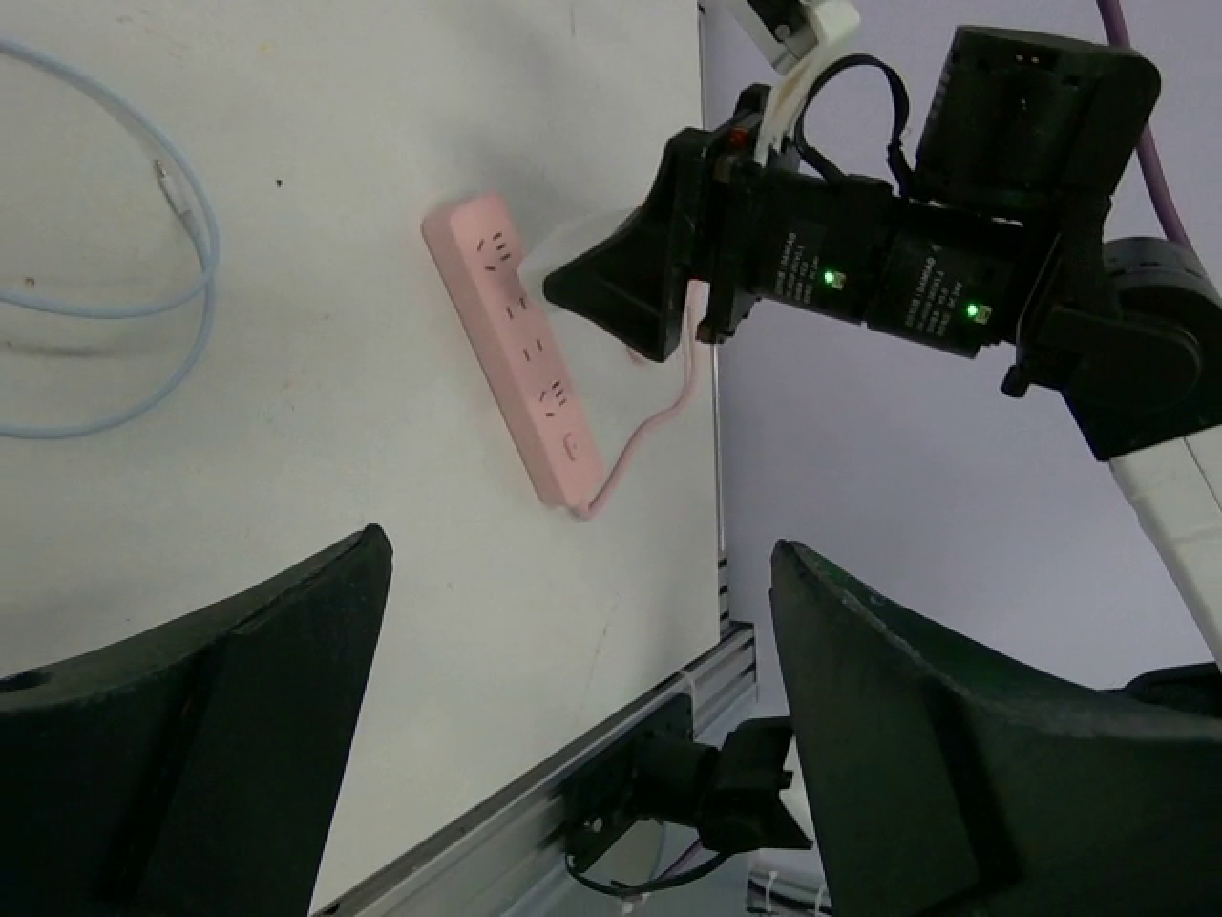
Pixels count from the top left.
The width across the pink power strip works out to 48 mm.
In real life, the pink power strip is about 207 mm long.
